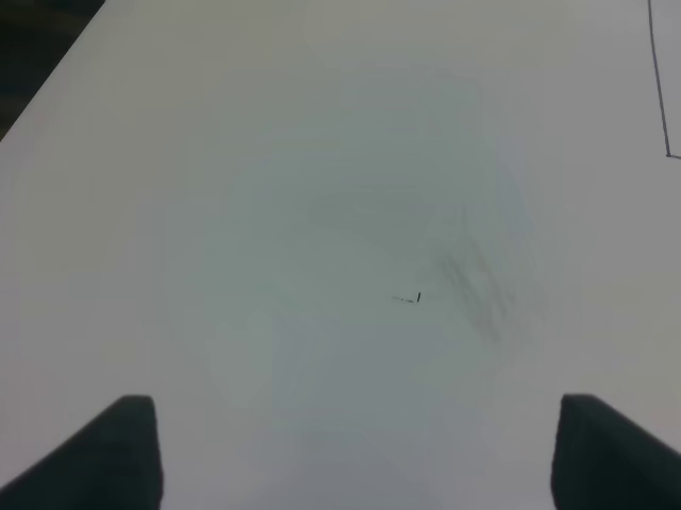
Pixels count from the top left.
range to the spot at column 221, row 179: 0.47 meters
measured depth of the spot at column 247, row 183: 0.47 meters
viewer distance to the spot at column 314, row 121: 0.50 meters
less depth (the spot at column 353, row 460 vs the spot at column 110, row 179): The spot at column 353, row 460
farther object (the spot at column 156, row 86 | the spot at column 444, row 367): The spot at column 156, row 86
measured distance the spot at column 110, row 179 to the spot at column 444, row 367: 0.27 meters
